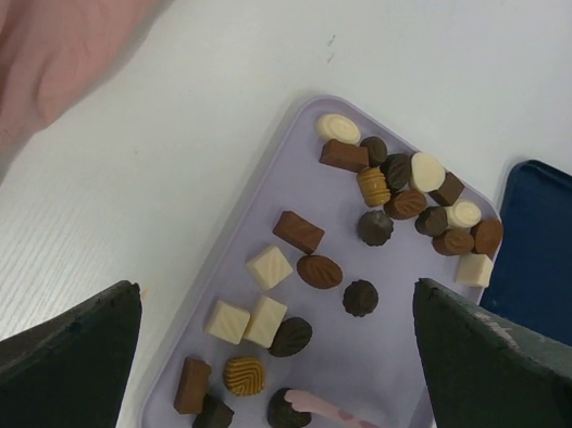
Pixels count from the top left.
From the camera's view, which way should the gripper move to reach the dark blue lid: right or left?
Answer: right
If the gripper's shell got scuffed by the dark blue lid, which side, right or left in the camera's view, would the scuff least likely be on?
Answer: left
